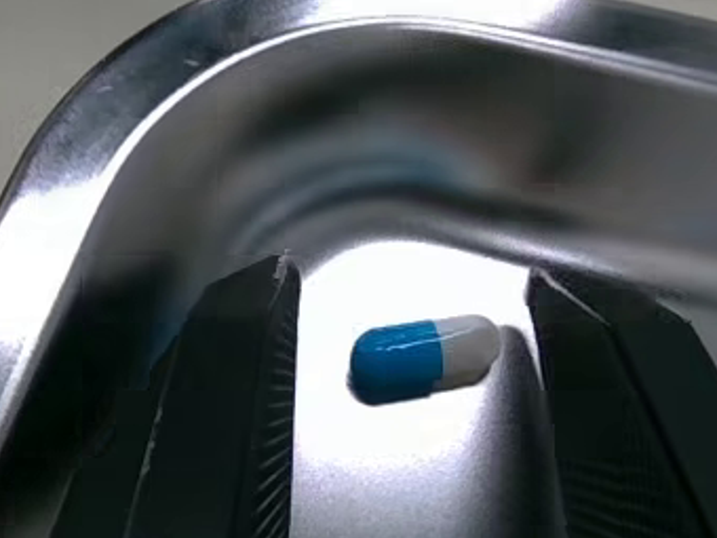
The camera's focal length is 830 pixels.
- is the spot at x=431, y=300 more distant from the lens than the spot at x=640, y=484
Reply YES or NO.
- YES
- How far is the spot at x=715, y=203 to the spot at x=281, y=5?
- 0.062 m
- Estimate, in the real 3D scene, the distance from the spot at x=161, y=376 to the spot at x=684, y=159.
- 0.072 m
- Tell me the distance from the viewpoint to the spot at x=207, y=300.
- 0.087 m
